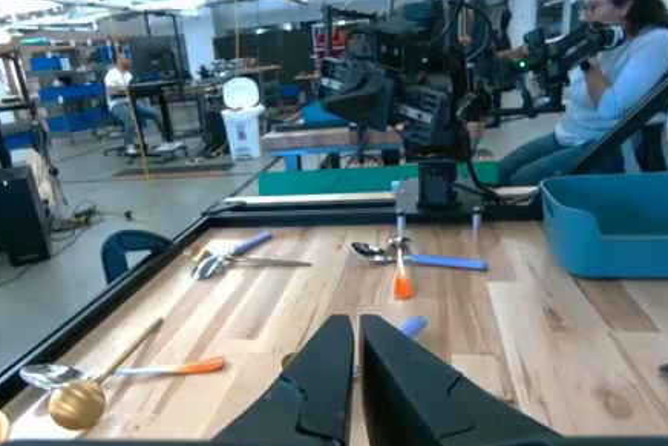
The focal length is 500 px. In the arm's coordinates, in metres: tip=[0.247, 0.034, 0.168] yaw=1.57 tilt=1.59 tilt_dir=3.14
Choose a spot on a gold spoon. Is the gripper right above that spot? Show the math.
Gold spoon: at (78, 400)
Going straight down, the gripper lands: below the picture
Gap right in the picture ≈ -0.205 m
Gap up in the picture ≈ 0.225 m
Picture right, in the arm's axes = (cos(yaw), sin(yaw)) = (cos(1.57), sin(1.57)) = (0.001, 1.000)
Picture up, in the arm's axes = (-sin(yaw), cos(yaw)) = (-1.000, 0.001)
Move = gap right × picture right + gap up × picture up = -0.205 × (0.001, 1.000) + 0.225 × (-1.000, 0.001) = (-0.225, -0.205) m
Goal = tip + move = (0.247, 0.034) + (-0.225, -0.205) = (0.022, -0.171) m
Distance to move = √((-0.225)² + (-0.205)²) = 0.304 m
Lined up (within 0.02 m)? 0.304 ≥ 0.02, so no
